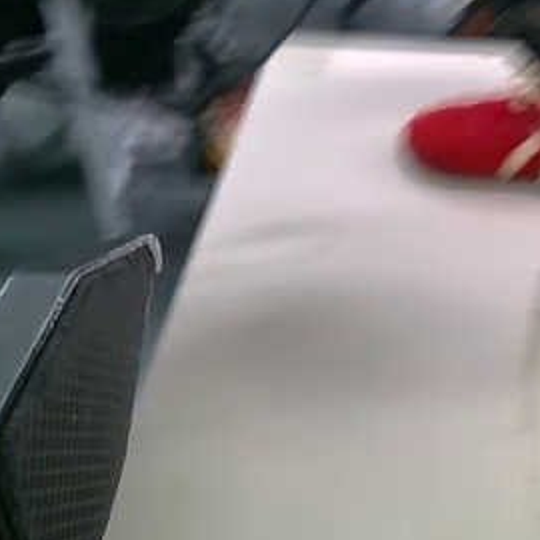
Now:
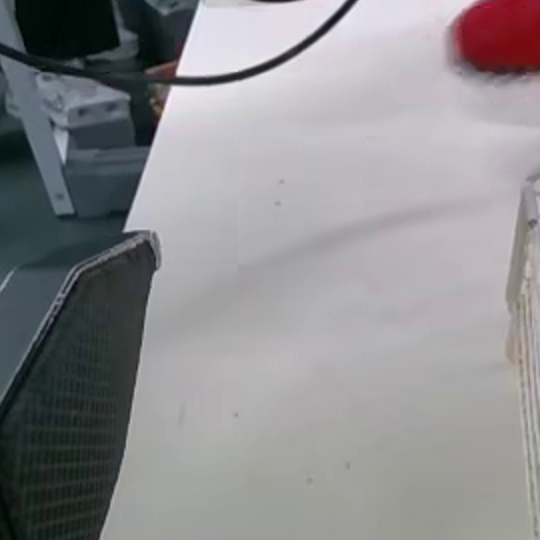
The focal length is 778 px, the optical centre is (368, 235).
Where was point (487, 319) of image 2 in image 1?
[504, 383]
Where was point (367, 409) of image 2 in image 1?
[390, 458]
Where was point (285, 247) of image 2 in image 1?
[326, 303]
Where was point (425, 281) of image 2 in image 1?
[450, 344]
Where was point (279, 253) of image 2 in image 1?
[320, 308]
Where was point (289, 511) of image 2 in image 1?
out of view
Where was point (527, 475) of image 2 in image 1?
[529, 530]
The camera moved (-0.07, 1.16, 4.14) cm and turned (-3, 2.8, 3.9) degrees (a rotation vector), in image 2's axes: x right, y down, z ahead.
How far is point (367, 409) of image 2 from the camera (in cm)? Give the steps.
Match in image 1: (390, 458)
Lens distortion: small
Without the rotation = (390, 458) rotated by (3, -2.8, -3.9) degrees = (365, 414)
Disparity in y = 414 − 409 = 5 px, too small to triangulate
Depth ≈ 33.0 cm
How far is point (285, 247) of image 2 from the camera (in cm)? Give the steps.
Match in image 1: (326, 303)
Lens distortion: small
Without the rotation = (326, 303) rotated by (3, -2.8, -3.9) degrees = (291, 266)
Disparity in y = 266 − 247 = 19 px
Pixels from centre = 266 − 235 = 31 px
Depth = (focal length × move down − pixels from centre × move ahead) ÷ disparity = (778 × 1.16 − 31 × 4.14) ÷ 19 = (902.48 − 128.34) ÷ 19 = 774.14 ÷ 19 = 40.7 cm
